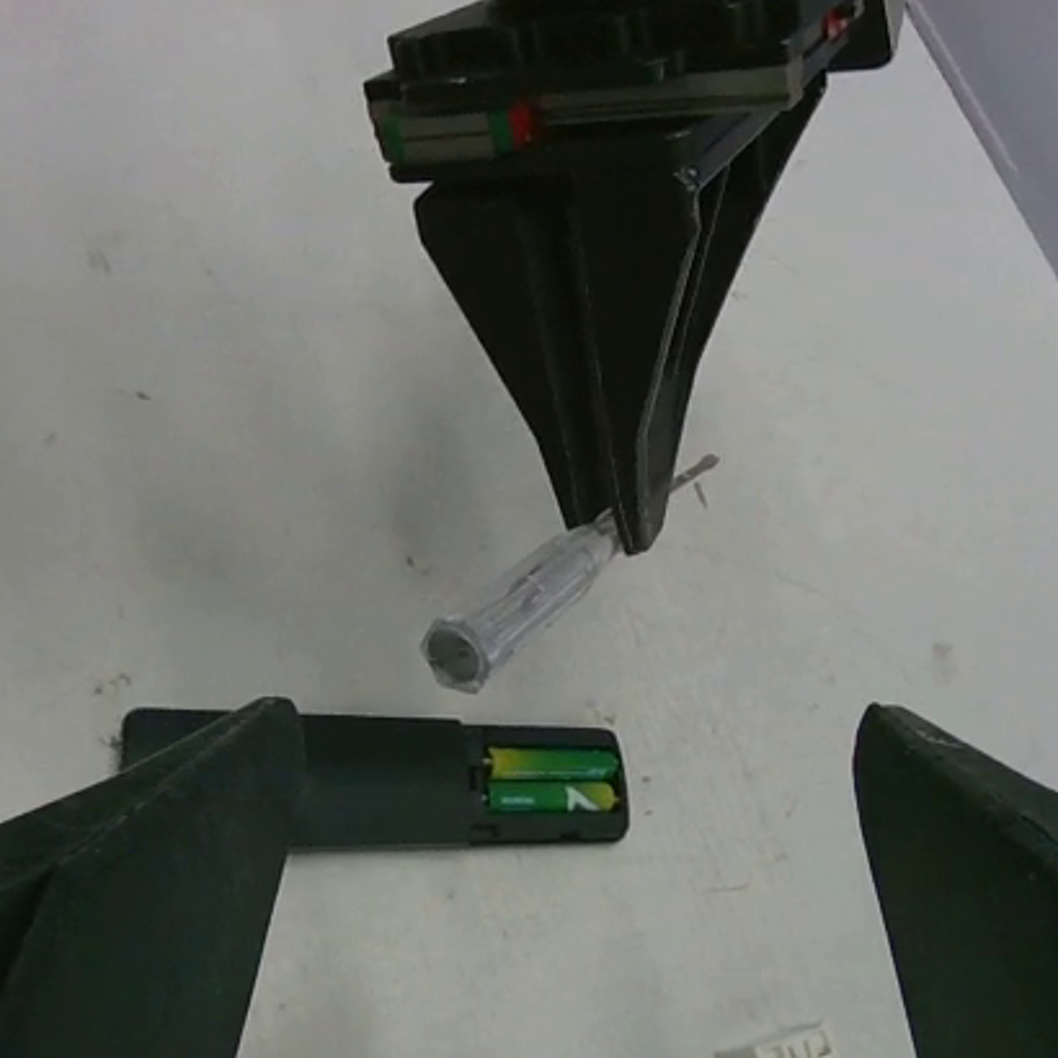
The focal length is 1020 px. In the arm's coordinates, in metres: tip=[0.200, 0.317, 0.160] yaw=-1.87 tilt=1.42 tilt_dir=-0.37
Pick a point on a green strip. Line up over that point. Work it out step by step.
Green strip: at (512, 762)
Spot straight below the gripper: (330, 943)
Offset right in the picture ≈ 0.046 m
Offset up in the picture ≈ 0.056 m
Picture right, in the arm's axes = (cos(yaw), sin(yaw)) = (cos(-1.87), sin(-1.87)) = (-0.295, -0.956)
Picture up, in the arm's axes = (-sin(yaw), cos(yaw)) = (0.956, -0.295)
Move = offset right · picture right + offset up · picture up = 0.046 · (-0.295, -0.956) + 0.056 · (0.956, -0.295) = (0.040, -0.060) m
Goal = tip + move = (0.200, 0.317) + (0.040, -0.060) = (0.240, 0.257) m
Length of the move = √(0.040² + (-0.060)²) = 0.072 m
Lined up before moving (within 0.02 m)? 0.072 ≥ 0.02, so no
